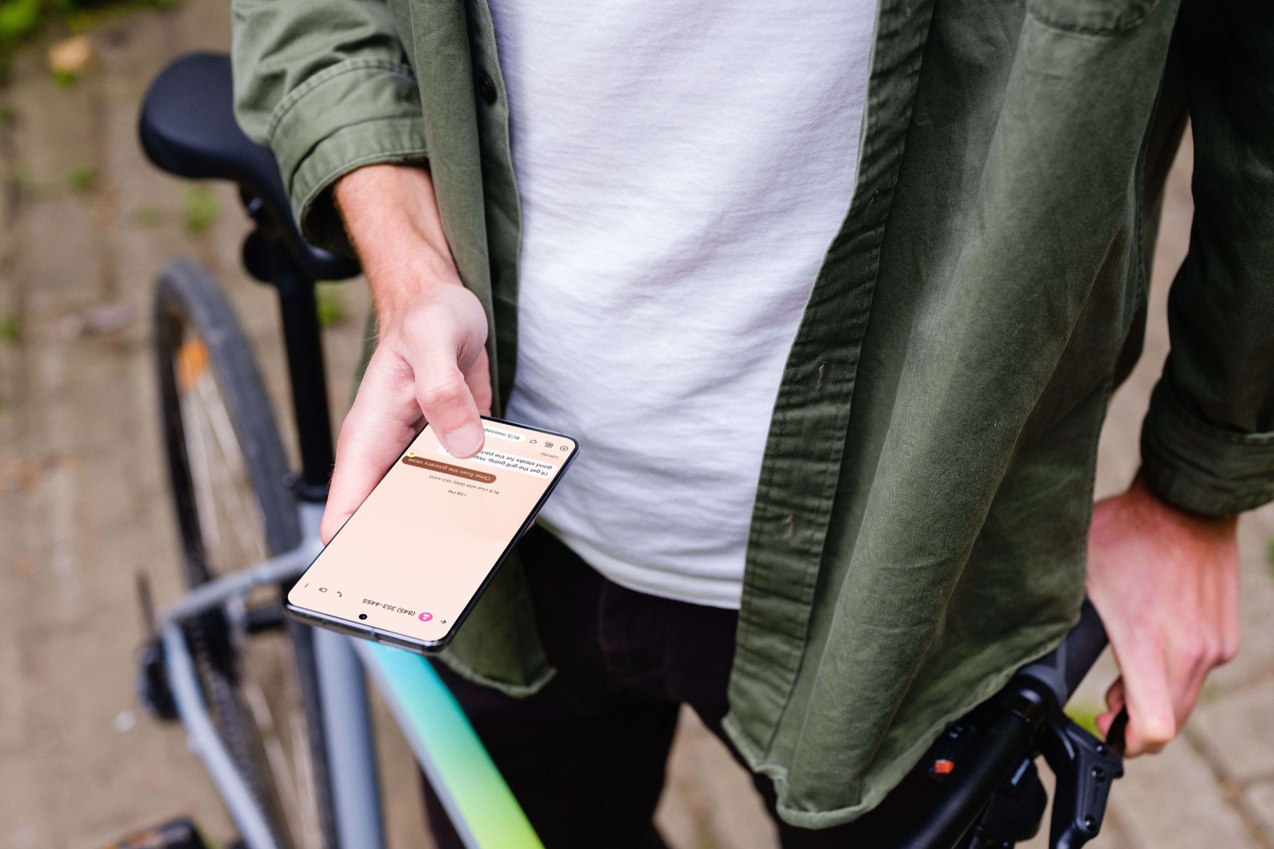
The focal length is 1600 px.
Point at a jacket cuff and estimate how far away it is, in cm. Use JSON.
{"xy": [343, 137], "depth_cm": 86.6}
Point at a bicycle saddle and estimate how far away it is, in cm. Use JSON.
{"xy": [222, 148], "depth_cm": 100.9}
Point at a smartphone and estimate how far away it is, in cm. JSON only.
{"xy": [432, 537], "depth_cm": 78.4}
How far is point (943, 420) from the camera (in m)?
0.687
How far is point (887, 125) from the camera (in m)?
0.683
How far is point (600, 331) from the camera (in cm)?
79.6
